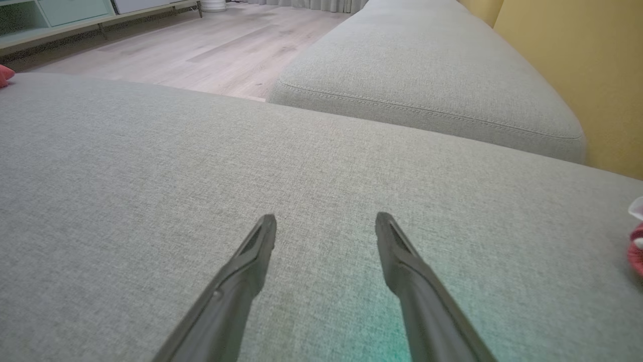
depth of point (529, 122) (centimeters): 36.0
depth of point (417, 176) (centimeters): 18.2
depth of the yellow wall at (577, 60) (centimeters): 48.1
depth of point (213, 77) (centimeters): 129.0
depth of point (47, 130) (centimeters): 20.3
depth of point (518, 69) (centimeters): 47.3
